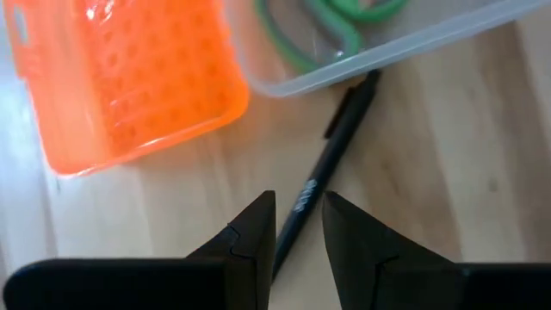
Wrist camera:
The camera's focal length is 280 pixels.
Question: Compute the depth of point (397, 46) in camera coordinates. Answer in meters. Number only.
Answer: 0.107

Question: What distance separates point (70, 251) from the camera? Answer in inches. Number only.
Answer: 8.3

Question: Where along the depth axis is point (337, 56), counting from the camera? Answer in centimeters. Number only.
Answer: 13.6

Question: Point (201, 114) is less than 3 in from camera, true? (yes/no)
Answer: no

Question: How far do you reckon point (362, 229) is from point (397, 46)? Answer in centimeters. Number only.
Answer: 7.4

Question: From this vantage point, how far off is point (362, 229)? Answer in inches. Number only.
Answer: 2.9

